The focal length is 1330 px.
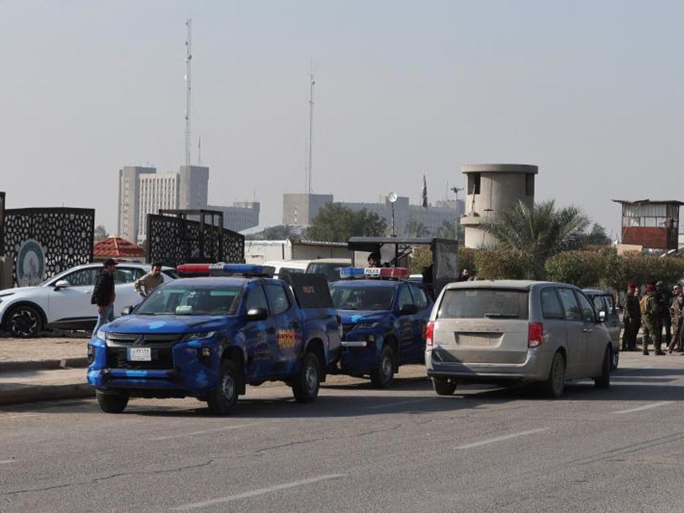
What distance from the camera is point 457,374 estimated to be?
19438mm

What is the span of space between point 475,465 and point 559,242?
43.1 meters

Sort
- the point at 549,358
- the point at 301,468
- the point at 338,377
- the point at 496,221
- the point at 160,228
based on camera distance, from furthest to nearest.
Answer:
the point at 496,221, the point at 160,228, the point at 338,377, the point at 549,358, the point at 301,468

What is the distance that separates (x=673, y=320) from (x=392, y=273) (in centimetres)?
1397

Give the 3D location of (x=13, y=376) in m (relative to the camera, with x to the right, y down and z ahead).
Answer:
(-5.15, 1.88, 20.89)

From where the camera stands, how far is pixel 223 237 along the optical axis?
40.7 metres

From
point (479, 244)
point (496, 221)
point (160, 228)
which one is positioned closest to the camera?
point (160, 228)

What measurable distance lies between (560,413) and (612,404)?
5.69 ft

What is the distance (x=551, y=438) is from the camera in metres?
14.3

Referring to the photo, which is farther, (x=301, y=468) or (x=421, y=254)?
(x=421, y=254)

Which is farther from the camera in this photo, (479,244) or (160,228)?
(479,244)

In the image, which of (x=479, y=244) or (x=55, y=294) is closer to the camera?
(x=55, y=294)

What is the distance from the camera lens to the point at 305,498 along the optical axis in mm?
9953

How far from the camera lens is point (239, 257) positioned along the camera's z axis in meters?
42.7

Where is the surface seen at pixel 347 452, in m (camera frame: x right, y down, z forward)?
(0.05, 1.89, 12.84)

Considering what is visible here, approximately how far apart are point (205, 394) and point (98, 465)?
15.0 ft

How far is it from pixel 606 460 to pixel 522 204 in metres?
44.4

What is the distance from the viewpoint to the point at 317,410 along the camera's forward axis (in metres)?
17.7

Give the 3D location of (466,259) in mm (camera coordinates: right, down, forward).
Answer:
(5910, 159, 63003)

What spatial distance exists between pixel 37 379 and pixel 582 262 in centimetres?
4035

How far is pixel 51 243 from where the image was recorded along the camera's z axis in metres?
34.3

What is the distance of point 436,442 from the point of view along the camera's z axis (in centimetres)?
1382

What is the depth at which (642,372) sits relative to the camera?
27.0 metres
